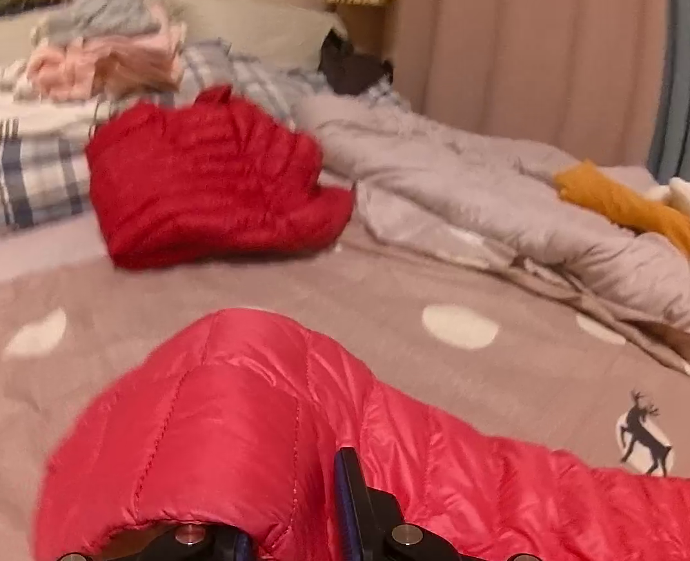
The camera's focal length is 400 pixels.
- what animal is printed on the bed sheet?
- a dark deer with antlers
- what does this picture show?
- a gripper at a shiny red quilted garment on a bed, with other folded clothes and bedding around.
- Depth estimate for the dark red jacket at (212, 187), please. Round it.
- 37 cm
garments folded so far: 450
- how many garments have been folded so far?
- 450 garments have been folded so far.
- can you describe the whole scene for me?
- a bed is covered with a brownish-pink sheet, and a shiny red quilted garment lies up front by the black gripper. behind it there's a folded dark red item, a rumpled greyish-pink quilt and something mustard yellow off to the right. more folded clothes are piled at the back left, with a pinkish curtain at the back right.
